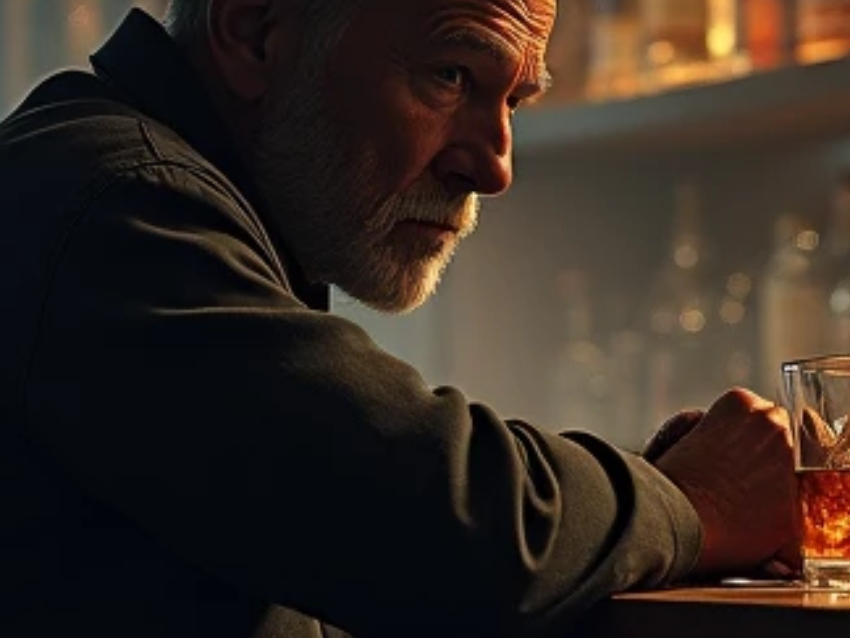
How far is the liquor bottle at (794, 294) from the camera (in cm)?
284.0
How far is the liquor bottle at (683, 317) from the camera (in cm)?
306.1
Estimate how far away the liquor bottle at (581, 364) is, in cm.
322.1
